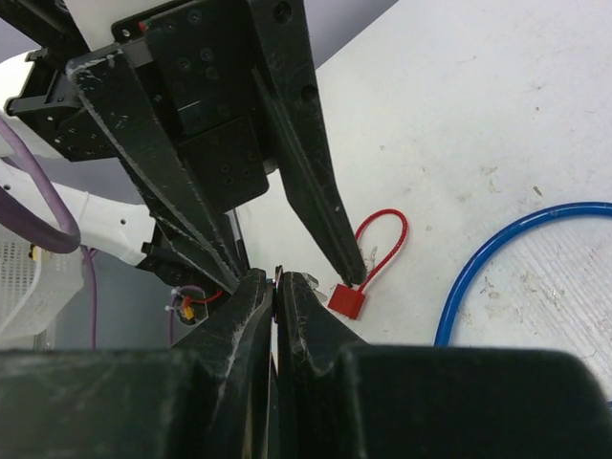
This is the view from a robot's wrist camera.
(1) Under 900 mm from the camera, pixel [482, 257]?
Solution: yes
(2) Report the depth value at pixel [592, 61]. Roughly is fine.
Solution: about 437 mm
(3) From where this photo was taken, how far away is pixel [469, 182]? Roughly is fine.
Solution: about 460 mm
